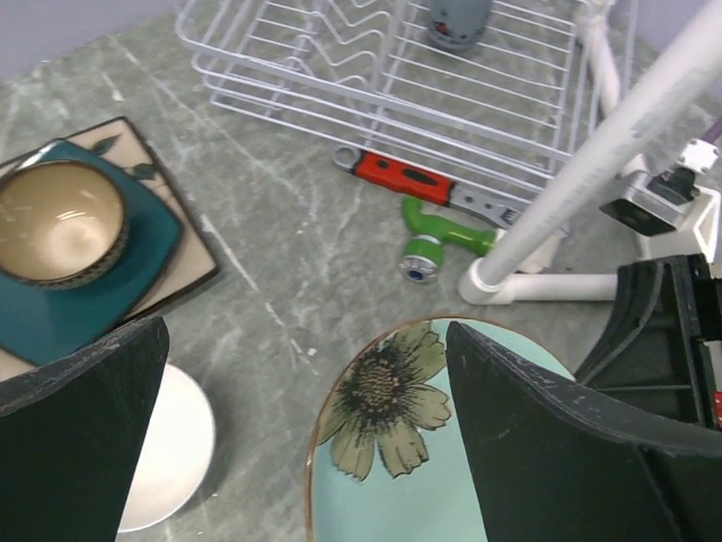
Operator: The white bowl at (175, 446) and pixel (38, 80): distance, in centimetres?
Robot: 43.3 centimetres
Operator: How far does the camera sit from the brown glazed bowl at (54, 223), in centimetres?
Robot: 40.3 centimetres
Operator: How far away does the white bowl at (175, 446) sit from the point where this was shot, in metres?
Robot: 0.374 metres
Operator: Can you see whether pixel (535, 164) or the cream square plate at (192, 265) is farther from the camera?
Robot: Pixel (535, 164)
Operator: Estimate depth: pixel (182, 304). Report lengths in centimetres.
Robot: 44.1 centimetres
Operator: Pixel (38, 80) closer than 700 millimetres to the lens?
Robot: Yes
